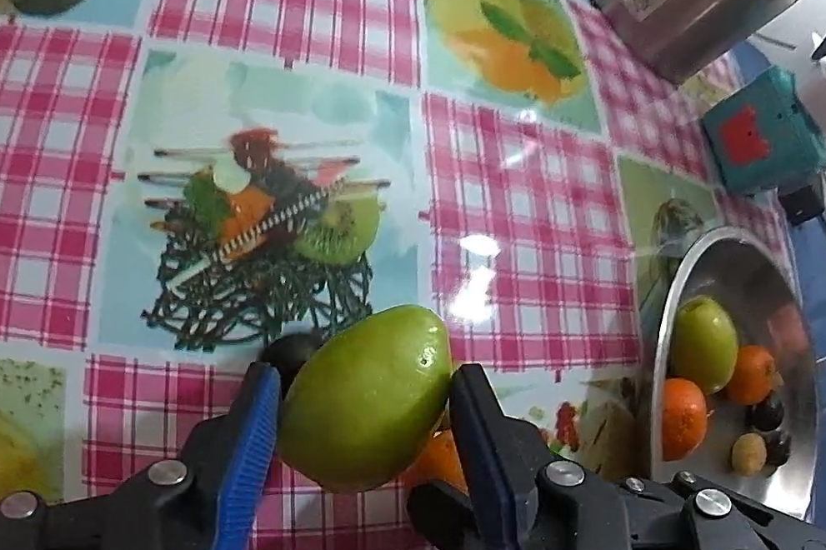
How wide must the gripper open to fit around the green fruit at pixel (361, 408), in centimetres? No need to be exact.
4 cm.

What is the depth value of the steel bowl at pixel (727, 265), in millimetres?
261 mm.

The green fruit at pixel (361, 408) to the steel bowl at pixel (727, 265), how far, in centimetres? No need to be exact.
27 cm.

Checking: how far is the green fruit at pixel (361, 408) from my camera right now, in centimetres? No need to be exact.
12 cm.

